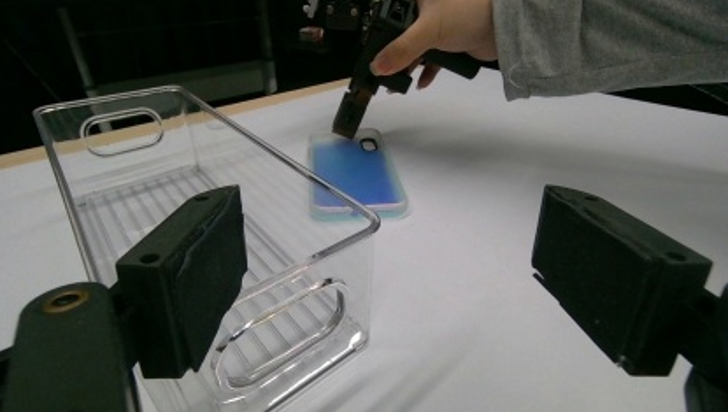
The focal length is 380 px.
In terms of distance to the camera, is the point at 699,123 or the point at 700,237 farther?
the point at 699,123

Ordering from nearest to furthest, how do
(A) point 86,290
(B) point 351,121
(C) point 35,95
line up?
(A) point 86,290
(B) point 351,121
(C) point 35,95

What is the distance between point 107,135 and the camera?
18.33 inches

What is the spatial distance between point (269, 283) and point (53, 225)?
0.248m

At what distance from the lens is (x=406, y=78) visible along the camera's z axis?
0.365 m

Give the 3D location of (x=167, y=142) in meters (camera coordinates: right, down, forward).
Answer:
(-0.176, -0.057, 0.340)

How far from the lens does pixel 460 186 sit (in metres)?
0.332

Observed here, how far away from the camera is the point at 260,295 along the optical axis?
0.432 feet

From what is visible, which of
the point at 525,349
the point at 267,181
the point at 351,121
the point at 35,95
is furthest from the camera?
the point at 35,95

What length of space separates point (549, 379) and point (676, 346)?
0.124 meters

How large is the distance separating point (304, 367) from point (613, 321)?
5.20 inches

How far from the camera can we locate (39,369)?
47 millimetres

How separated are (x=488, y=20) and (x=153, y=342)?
0.330 metres

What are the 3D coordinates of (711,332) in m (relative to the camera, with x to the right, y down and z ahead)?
(0.059, 0.021, 0.064)

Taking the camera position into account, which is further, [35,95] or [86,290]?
[35,95]

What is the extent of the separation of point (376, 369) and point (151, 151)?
0.284 meters

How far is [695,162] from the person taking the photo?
1.248ft

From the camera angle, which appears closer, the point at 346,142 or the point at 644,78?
the point at 644,78

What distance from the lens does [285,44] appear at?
2005 mm

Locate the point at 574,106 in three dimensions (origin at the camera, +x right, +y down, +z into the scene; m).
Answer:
(0.290, -0.138, 0.521)

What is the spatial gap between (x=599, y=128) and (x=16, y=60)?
1823mm

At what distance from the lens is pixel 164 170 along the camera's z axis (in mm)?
344

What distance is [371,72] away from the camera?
34.0 centimetres
